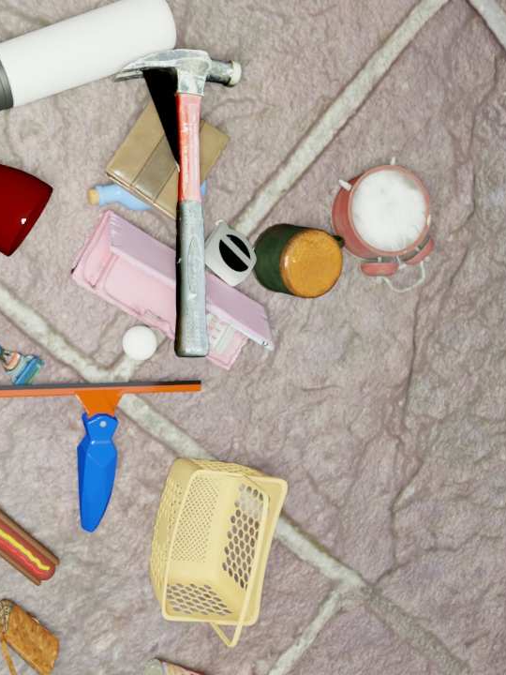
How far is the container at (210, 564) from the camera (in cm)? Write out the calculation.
Endpoints: (231, 463), (195, 621)
True size ≈ 19.0 cm
Apparent size = √((231 − 195)² + (621 − 463)²) = 162 px
Focal length ≈ 860 px
Depth = focal length × true size ÷ apparent size = 860 × 19.0 ÷ 162 = 100.9 cm
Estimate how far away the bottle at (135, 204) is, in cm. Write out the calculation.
Endpoints: (88, 198), (205, 195)
True size ≈ 13.0 cm
Apparent size = √((205 − 88)² + (198 − 195)²) = 117 px
Depth = focal length × true size ÷ apparent size = 860 × 13.0 ÷ 117 = 95.6 cm
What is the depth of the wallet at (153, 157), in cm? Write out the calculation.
Endpoints: (206, 121), (150, 208)
True size ≈ 11.2 cm
Apparent size = √((206 − 150)² + (208 − 121)²) = 103 px
Depth = focal length × true size ÷ apparent size = 860 × 11.2 ÷ 103 = 93.5 cm
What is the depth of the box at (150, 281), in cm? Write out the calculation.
Endpoints: (86, 242), (273, 349)
True size ≈ 24.2 cm
Apparent size = √((273 − 86)² + (349 − 242)²) = 215 px
Depth = focal length × true size ÷ apparent size = 860 × 24.2 ÷ 215 = 96.8 cm
